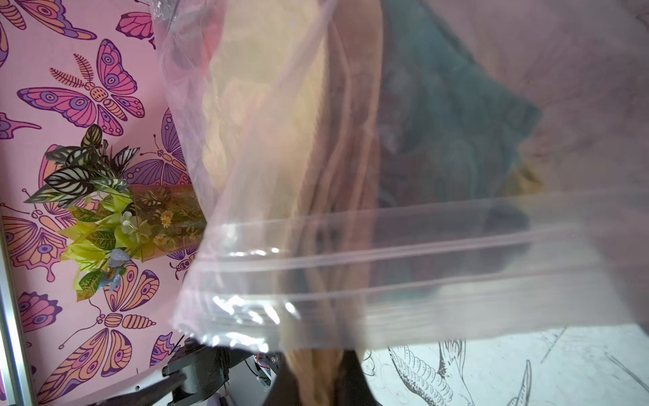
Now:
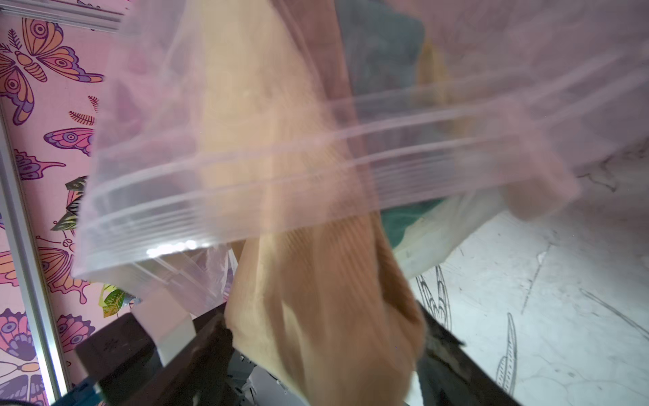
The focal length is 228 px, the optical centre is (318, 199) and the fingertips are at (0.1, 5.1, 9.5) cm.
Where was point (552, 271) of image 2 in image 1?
[580, 332]
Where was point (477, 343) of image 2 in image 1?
[489, 381]
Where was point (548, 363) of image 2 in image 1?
out of view
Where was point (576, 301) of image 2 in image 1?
[599, 362]
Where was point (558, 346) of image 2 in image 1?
[573, 398]
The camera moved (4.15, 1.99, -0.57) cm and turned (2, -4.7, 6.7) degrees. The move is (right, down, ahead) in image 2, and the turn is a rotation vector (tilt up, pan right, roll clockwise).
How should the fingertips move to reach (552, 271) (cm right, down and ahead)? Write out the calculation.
Same point in image 1: (580, 332)
Lens distortion: small
Corrected for the turn = (580, 332) rotated by (-2, 4.7, -6.7) degrees = (651, 321)
Disparity in x = 651 - 552 = 99 px
Pixels from centre = 651 - 318 = 333 px
Depth = (focal length · move right - pixels from centre · move ahead) / disparity = (228 · 4.15 - 333 · (-0.57)) / 99 = (946.2 - (-189.81)) / 99 = 1136.01 / 99 = 11.5 cm
Right of the camera ≈ 11.8 cm
Down from the camera ≈ 3.4 cm
From the fingertips = (right, down, depth) - fingertips = (11.8, 3.4, 11.5) - (0.1, 5.1, 9.5) = (11.7, -1.7, 2.0) cm
Would closing now pinch that exact spot? no
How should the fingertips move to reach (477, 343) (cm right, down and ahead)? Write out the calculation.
Same point in image 1: (489, 381)
Lens distortion: small
Corrected for the turn = (489, 381) rotated by (-2, 4.7, -6.7) degrees = (549, 384)
Disparity in x = 549 - 477 = 72 px
Pixels from centre = 549 - 318 = 231 px
Depth = (focal length · move right - pixels from centre · move ahead) / disparity = (228 · 4.15 - 231 · (-0.57)) / 72 = (946.2 - (-131.67)) / 72 = 1077.87 / 72 = 15.0 cm
Right of the camera ≈ 10.4 cm
Down from the camera ≈ 8.9 cm
From the fingertips = (right, down, depth) - fingertips = (10.4, 8.9, 15.0) - (0.1, 5.1, 9.5) = (10.3, 3.8, 5.5) cm
Would closing now pinch that exact spot? no
